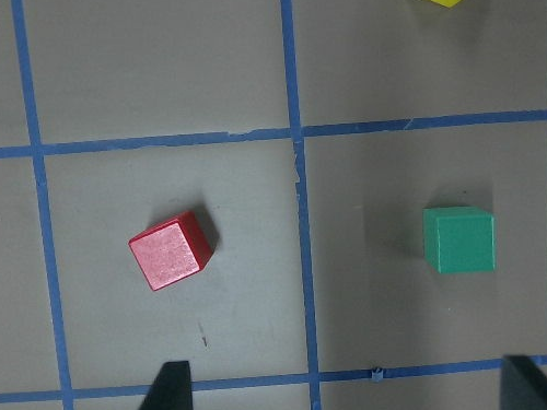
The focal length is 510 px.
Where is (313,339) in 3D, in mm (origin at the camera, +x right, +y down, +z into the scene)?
(39, 131, 496)

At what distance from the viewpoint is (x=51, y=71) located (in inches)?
18.45

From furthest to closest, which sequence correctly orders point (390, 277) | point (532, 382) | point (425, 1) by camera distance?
point (390, 277) > point (425, 1) > point (532, 382)

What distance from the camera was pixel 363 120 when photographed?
1.513 feet

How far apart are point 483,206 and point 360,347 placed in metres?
0.18

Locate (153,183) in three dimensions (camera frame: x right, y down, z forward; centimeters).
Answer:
(-11.2, -2.1, 48.1)

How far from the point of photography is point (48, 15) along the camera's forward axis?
1.512 feet

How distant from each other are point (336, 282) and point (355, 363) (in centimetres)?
8.4

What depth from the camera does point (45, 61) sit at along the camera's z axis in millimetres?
468

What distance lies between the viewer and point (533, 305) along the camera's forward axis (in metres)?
0.48

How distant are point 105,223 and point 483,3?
40.3 cm

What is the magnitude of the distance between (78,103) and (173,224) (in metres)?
0.15

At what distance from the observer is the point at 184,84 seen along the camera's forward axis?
0.47 metres

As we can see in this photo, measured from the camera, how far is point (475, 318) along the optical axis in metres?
0.48

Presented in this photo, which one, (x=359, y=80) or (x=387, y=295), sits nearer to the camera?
(x=359, y=80)

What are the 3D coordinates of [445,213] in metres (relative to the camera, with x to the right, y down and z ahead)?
(0.152, 0.008, 0.439)

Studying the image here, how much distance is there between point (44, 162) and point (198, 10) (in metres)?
0.20

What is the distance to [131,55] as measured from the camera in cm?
46.3

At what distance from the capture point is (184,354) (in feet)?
1.66

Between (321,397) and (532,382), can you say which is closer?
(532,382)

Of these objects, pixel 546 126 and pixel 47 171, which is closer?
pixel 546 126

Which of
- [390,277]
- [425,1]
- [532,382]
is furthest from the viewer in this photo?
[390,277]
